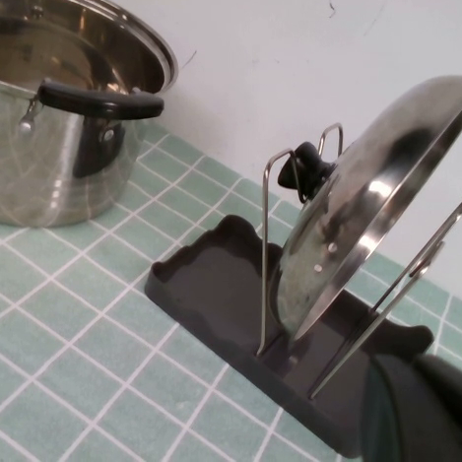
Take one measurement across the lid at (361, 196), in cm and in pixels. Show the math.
Physical size ≈ 18.2 cm
Endpoints: (277, 311), (451, 76)
Size in pixels = √((451 − 277)² + (311 − 76)²) = 292 px
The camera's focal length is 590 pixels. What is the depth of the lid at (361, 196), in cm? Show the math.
Depth = focal length × physical size / size in pixels = 590 × 18.2 / 292 = 36.8 cm
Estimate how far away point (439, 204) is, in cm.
56.0
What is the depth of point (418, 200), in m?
0.569
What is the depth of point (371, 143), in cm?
35.6
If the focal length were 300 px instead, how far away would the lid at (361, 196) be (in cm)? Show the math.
Depth = focal length × physical size / size in pixels = 300 × 18.2 / 292 = 18.7 cm
